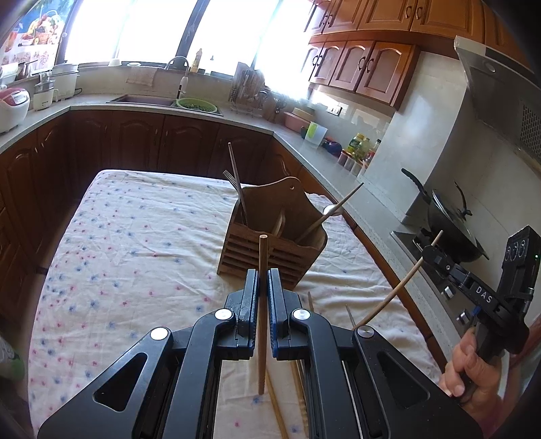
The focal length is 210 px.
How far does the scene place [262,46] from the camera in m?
1.41

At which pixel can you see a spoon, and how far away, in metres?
[333, 209], 0.317 metres

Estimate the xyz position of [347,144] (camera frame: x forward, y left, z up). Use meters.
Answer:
(1.372, -0.639, 0.574)

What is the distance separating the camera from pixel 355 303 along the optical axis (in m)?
0.39

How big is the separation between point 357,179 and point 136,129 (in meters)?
1.31

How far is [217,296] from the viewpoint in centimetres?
31.3

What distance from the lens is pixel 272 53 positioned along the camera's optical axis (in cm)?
147.4

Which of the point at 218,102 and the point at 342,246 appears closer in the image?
the point at 342,246

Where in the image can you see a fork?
(233, 184)

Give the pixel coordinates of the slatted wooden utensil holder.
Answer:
[270,250]

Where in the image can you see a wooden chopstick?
(262, 304)

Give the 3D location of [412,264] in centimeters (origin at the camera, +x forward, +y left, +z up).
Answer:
(50.5, -46.4, -13.1)

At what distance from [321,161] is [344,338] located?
1072mm

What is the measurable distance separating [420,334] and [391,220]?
0.50 m

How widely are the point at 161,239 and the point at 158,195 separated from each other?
0.15 metres

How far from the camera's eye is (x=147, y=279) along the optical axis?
0.29 metres

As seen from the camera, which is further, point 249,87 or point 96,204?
point 249,87

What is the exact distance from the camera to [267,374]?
0.760 feet

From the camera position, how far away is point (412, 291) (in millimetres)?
427

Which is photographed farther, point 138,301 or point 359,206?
point 359,206

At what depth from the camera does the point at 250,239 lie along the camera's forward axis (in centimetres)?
30.1
